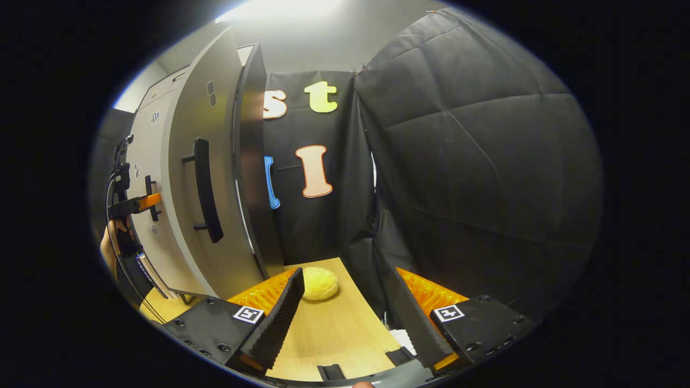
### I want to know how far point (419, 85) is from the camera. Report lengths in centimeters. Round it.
47 centimeters.

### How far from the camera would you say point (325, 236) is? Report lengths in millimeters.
1028 millimeters.

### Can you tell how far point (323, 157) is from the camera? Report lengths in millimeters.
About 974 millimeters from the camera.

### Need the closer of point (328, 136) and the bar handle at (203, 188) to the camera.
The bar handle at (203, 188), it seems.

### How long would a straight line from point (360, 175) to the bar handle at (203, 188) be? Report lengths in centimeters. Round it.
I get 90 centimeters.

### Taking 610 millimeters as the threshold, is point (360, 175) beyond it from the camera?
yes

